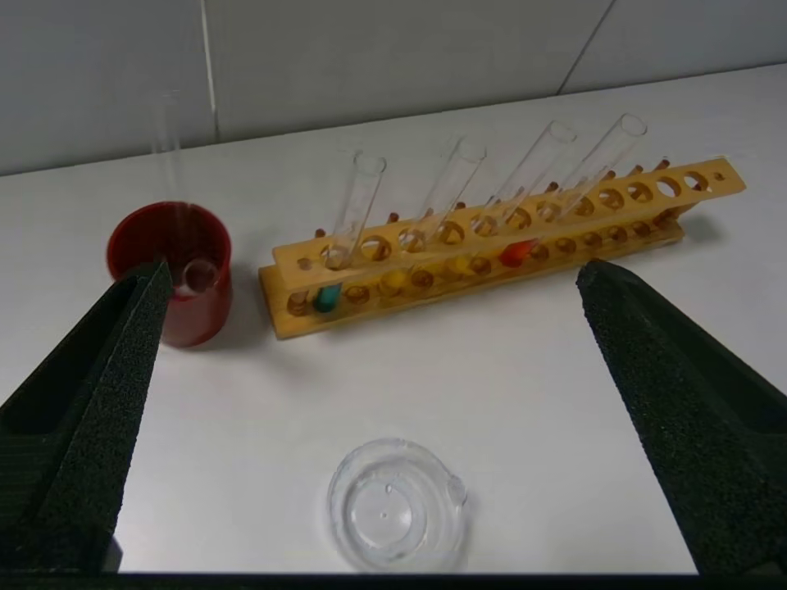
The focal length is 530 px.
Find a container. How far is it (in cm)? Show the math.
Pixel: (395, 512)
Opposite edges: (326, 504), (467, 506)
Apparent size = sqrt((467 - 326)^2 + (506 - 504)^2) = 141 px
Actual size: about 10.4 cm
Depth = focal length * actual size / apparent size = 530 * 10.4 / 141 = 39.1 cm
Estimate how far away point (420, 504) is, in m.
0.383
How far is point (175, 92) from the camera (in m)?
0.467
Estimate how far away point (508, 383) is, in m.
0.438
